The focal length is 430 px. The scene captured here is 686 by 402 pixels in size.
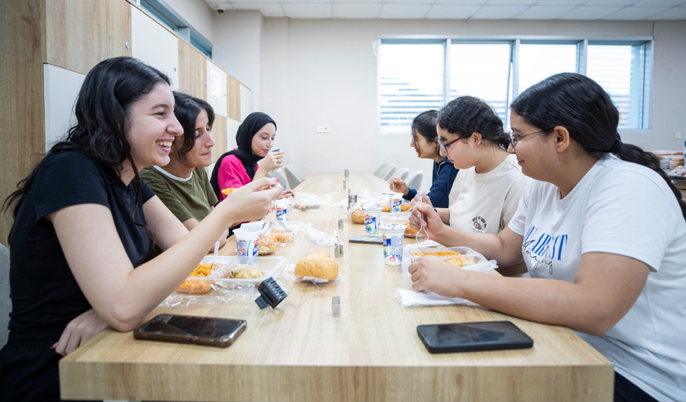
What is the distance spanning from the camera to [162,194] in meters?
1.65

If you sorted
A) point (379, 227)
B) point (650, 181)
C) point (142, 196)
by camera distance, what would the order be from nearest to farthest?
point (650, 181) → point (142, 196) → point (379, 227)

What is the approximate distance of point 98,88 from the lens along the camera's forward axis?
1015 millimetres

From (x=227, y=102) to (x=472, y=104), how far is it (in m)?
3.95

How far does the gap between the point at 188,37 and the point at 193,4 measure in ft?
1.33

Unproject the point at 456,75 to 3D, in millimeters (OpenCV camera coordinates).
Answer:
(1773, -1949, 6664)

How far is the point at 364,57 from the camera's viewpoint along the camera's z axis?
6492 mm

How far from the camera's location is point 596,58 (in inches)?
263

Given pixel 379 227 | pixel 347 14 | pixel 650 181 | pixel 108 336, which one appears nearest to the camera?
pixel 108 336

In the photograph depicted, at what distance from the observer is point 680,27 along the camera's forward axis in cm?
651

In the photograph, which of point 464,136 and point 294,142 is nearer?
point 464,136

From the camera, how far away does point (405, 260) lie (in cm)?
126

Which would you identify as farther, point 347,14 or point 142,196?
point 347,14

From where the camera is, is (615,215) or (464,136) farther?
(464,136)

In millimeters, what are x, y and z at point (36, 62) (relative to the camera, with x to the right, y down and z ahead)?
(-1459, -659, 2015)

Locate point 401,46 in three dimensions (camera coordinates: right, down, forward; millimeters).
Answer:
(903, -2387, 6617)

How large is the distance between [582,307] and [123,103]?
1.14 m

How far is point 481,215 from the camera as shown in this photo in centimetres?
183

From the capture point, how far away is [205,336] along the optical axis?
0.76 meters

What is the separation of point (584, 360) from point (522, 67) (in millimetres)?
6778

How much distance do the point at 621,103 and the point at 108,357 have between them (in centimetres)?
791

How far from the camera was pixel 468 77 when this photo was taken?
263 inches

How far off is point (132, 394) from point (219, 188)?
228 centimetres
